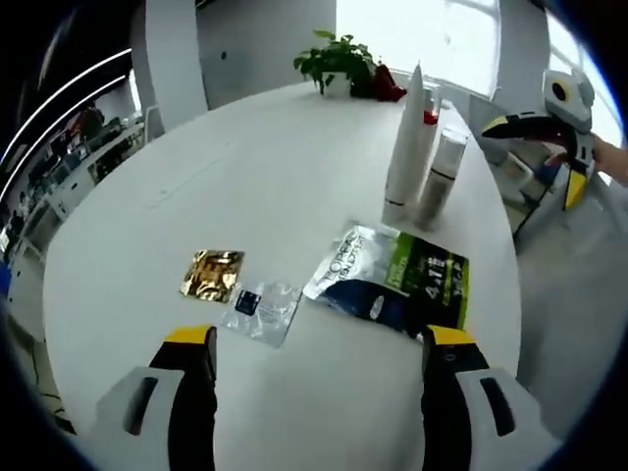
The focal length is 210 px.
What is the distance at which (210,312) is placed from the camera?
173 millimetres

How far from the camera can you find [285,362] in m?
0.145

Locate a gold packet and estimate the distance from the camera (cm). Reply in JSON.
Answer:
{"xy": [213, 274], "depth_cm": 20.3}

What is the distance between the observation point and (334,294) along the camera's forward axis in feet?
0.596

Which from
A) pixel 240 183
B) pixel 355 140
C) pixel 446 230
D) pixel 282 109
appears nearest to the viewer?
pixel 446 230

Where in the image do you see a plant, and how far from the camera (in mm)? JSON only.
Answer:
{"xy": [340, 64], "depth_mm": 645}

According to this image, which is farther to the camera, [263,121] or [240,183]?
[263,121]

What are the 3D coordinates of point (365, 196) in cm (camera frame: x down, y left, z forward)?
(-5.4, -6.5, 28.2)

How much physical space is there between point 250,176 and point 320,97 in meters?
0.716

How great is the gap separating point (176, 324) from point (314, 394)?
0.491 feet

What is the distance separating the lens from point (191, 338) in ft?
0.259

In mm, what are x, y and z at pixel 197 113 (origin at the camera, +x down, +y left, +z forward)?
(-1635, 1619, 2086)

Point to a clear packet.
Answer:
(261, 310)

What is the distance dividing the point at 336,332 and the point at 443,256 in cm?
14.6

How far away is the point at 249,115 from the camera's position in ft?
2.099

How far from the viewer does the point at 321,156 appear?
0.368 meters

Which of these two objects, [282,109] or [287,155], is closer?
[287,155]

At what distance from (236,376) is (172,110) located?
2.848 metres

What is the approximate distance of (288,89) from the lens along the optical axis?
3.457ft

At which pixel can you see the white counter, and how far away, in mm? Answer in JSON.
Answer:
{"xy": [245, 177], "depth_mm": 329}

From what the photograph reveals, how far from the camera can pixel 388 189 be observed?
0.218 metres
